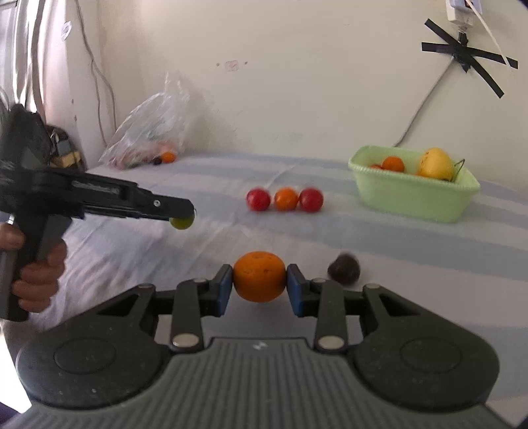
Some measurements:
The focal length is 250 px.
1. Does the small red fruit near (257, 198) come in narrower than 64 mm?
yep
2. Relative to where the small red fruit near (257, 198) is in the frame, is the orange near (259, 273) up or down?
down
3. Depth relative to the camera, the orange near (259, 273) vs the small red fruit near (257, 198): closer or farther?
closer
